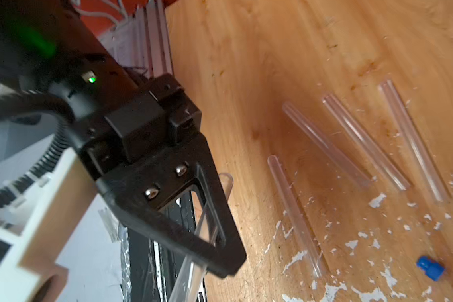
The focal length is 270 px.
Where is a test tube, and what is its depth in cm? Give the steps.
Location: (383, 163)
Edges: (325, 95), (405, 189)
Apparent size = sqrt((405 - 325)^2 + (189 - 95)^2) = 123 px
Actual size: about 15.0 cm
Distance from the camera = focal length * actual size / apparent size = 270 * 15.0 / 123 = 32.9 cm
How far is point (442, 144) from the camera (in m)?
0.298
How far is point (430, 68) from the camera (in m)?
0.328
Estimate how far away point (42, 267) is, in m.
0.129
